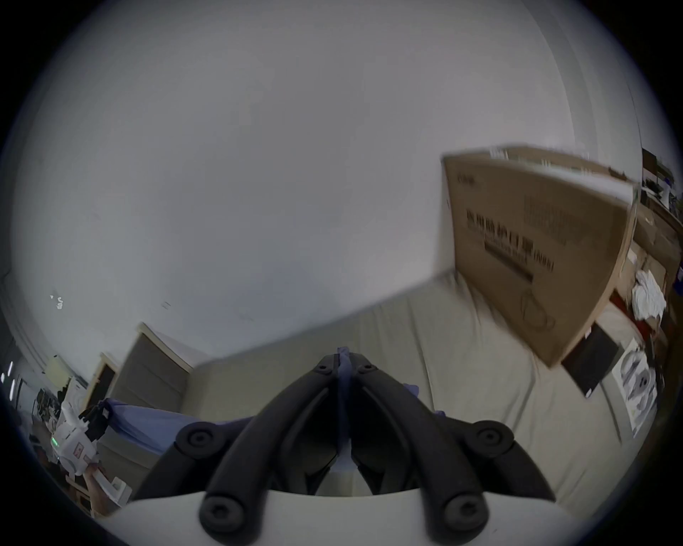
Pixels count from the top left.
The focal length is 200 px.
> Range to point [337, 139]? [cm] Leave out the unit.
55.6
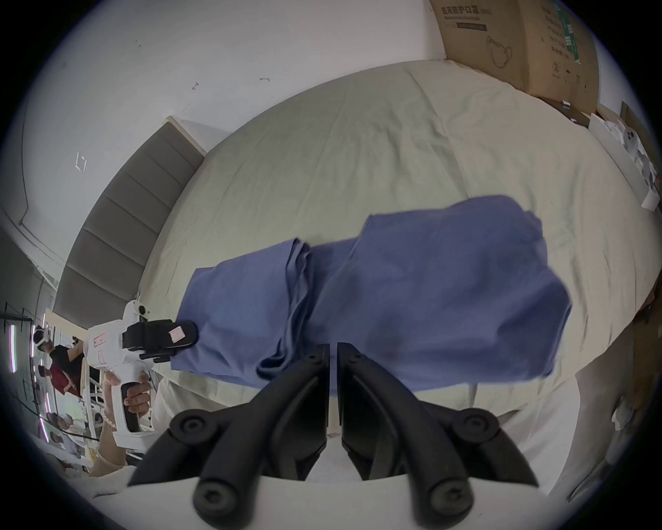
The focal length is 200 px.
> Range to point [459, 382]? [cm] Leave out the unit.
11.6
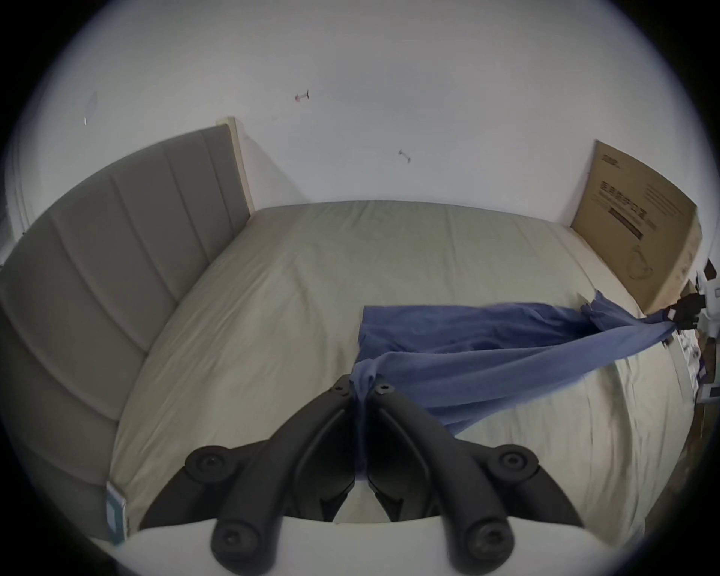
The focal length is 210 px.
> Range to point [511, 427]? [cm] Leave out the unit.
19.6
